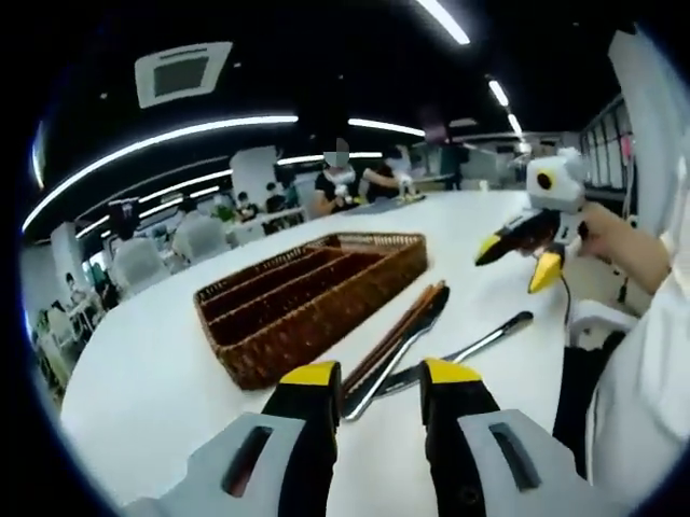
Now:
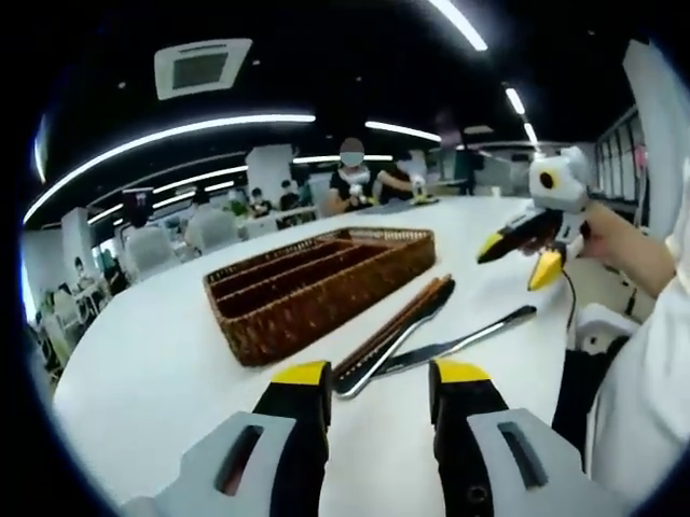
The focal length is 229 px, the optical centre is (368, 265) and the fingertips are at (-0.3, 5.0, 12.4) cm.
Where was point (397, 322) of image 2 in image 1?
[395, 335]
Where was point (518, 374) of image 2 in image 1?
[518, 383]
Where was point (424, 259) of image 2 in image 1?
[416, 264]
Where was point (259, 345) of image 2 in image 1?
[256, 367]
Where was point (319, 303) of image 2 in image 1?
[315, 321]
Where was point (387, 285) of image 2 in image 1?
[381, 295]
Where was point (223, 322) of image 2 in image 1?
[218, 350]
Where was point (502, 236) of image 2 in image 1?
[500, 237]
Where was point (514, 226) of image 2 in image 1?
[512, 227]
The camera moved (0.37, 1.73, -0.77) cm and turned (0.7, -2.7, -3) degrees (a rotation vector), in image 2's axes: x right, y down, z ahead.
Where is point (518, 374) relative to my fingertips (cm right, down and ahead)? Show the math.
Same point in image 1: (518, 383)
Lens distortion: too large to triangulate
Estimated depth ≈ 13.2 cm
Right of the camera ≈ 11.4 cm
Down from the camera ≈ 8.3 cm
From the fingertips = (right, down, depth) - fingertips = (11.4, 8.3, 13.2) - (-0.3, 5.0, 12.4) = (11.7, 3.3, 0.8) cm
Between the fingers? no
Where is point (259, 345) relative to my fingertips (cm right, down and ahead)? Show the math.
Same point in image 1: (256, 367)
Lens distortion: too large to triangulate
Estimated depth ≈ 18.5 cm
Right of the camera ≈ -10.1 cm
Down from the camera ≈ 7.4 cm
From the fingertips = (right, down, depth) - fingertips = (-10.1, 7.4, 18.5) - (-0.3, 5.0, 12.4) = (-9.8, 2.4, 6.1) cm
Between the fingers? no
